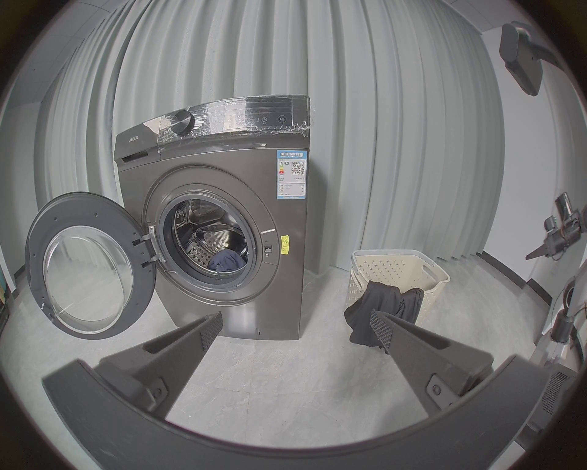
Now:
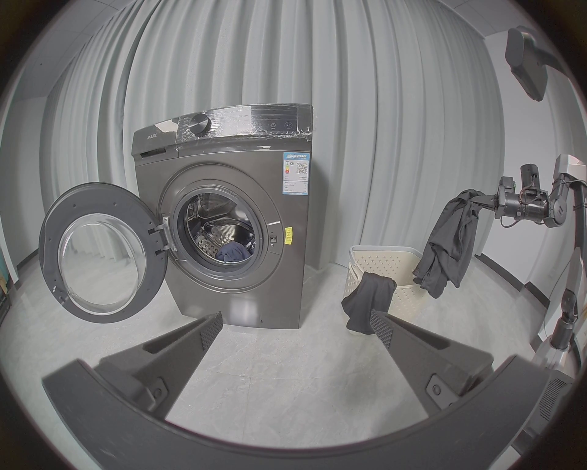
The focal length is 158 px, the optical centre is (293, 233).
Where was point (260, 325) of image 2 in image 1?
[257, 337]
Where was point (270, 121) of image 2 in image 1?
[260, 115]
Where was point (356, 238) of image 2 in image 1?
[357, 241]
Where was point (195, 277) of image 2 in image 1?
[186, 289]
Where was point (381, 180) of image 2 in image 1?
[382, 179]
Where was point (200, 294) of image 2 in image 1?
[192, 306]
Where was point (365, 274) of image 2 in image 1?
[370, 283]
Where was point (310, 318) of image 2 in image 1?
[310, 328]
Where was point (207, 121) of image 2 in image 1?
[190, 118]
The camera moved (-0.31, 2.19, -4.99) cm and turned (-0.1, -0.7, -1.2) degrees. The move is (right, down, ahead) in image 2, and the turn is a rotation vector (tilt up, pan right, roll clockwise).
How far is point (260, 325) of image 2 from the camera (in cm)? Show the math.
In image 1: (257, 337)
Lens distortion: too large to triangulate
Depth by eye ≈ 63.3 cm
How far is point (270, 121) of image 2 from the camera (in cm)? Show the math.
In image 1: (260, 115)
Lens distortion: too large to triangulate
Depth by eye ≈ 33.5 cm
